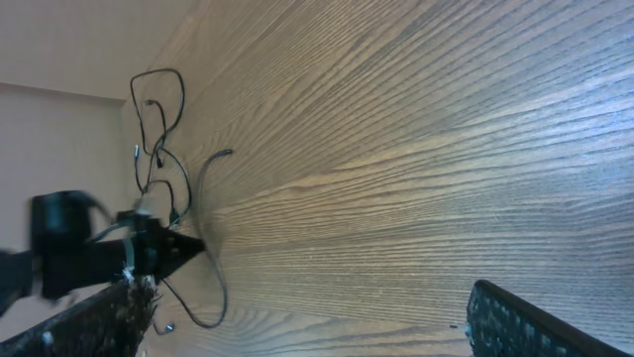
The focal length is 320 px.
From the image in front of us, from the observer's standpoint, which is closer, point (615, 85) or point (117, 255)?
point (615, 85)

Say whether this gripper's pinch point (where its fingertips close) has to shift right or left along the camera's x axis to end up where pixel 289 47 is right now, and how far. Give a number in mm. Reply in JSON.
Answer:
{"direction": "left", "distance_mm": 31}

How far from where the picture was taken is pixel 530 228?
22.8 cm

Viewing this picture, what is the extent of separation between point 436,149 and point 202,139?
431mm

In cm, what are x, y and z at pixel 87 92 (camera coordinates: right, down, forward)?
(-58.5, -21.8, 82.3)

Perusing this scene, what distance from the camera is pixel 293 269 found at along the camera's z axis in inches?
16.12

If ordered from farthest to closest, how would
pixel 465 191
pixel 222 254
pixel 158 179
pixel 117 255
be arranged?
pixel 158 179
pixel 222 254
pixel 117 255
pixel 465 191

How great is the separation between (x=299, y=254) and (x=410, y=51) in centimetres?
26.0

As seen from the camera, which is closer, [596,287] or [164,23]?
[596,287]

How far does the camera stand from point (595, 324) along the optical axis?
205 millimetres

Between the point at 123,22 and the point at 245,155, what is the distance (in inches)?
15.43

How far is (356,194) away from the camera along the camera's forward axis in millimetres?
337

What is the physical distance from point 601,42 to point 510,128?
7.0 centimetres

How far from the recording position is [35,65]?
689 mm

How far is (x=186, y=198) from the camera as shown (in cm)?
63.0

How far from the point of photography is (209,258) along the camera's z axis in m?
0.570

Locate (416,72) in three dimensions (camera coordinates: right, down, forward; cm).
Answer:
(9.1, -9.3, 28.6)

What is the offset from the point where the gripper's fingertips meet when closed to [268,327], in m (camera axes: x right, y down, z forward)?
(-0.063, 0.177, 0.356)

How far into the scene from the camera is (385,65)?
308 mm

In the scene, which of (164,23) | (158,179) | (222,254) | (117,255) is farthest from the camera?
(158,179)

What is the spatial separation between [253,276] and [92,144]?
2.294 feet

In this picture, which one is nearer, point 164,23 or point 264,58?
point 264,58

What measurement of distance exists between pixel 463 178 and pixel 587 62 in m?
0.108

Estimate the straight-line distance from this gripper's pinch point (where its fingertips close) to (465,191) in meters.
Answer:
0.206

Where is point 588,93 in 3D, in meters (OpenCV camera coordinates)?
(0.176, -0.053, 0.204)

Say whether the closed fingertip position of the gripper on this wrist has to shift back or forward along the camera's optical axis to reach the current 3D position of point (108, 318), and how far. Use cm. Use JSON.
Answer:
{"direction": "back", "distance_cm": 2.1}

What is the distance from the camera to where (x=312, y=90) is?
0.378 m
